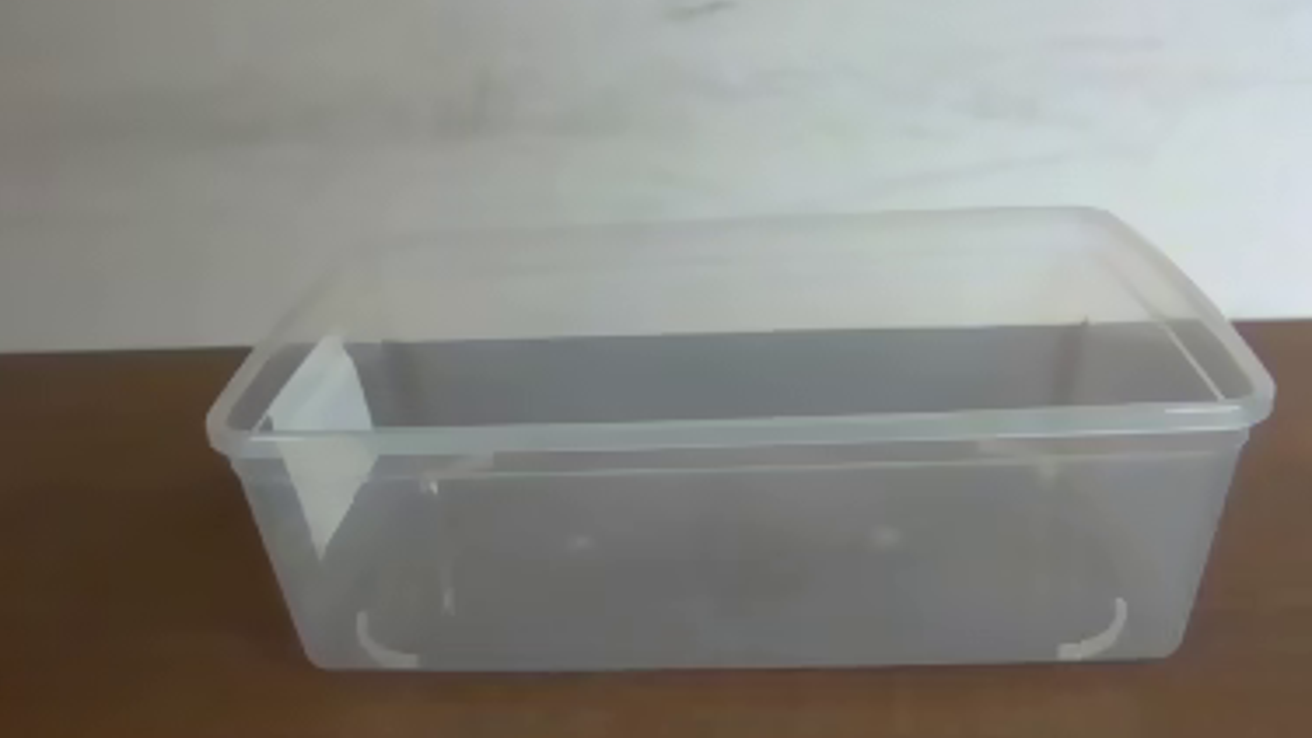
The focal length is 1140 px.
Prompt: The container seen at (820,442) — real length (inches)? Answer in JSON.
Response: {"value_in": 12}

